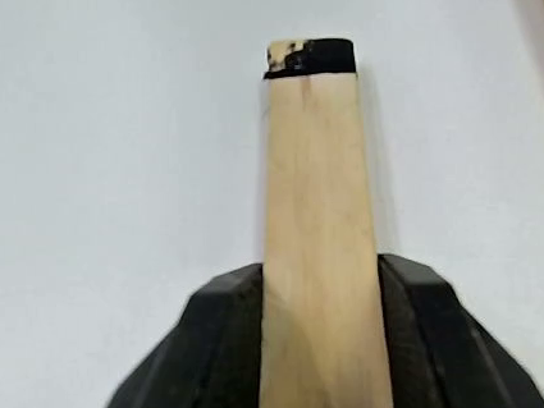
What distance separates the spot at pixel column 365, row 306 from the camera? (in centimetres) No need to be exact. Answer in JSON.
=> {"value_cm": 8}
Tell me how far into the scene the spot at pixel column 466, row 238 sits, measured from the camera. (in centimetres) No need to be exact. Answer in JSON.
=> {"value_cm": 10}
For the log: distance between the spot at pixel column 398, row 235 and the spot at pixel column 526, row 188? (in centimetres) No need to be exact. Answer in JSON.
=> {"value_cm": 4}
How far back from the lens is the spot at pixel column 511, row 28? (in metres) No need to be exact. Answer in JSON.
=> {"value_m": 0.14}
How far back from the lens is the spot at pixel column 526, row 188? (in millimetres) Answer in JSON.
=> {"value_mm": 108}
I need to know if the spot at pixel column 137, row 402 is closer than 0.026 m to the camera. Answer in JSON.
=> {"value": false}
